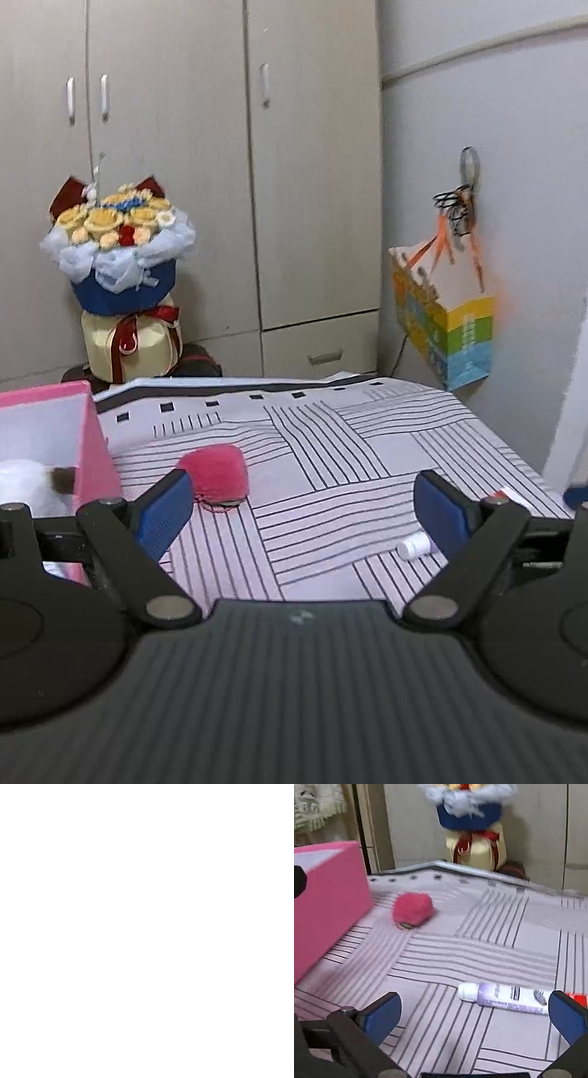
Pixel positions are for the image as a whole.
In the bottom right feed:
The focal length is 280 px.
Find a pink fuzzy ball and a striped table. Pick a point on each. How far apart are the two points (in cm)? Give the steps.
Pink fuzzy ball: at (412, 907), depth ≈ 36.3 cm
Striped table: at (493, 942), depth ≈ 33.6 cm
Difference in the image plane ≈ 11.4 cm
Depth difference = 36.3 - 33.6 = 2.7 cm
Total distance = sqrt(difference in the image plane^2 + depth difference^2) = sqrt(11.4^2 + 2.7^2) = 11.7 cm
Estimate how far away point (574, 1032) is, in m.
0.101
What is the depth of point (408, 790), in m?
0.966
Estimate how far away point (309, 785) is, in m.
0.934
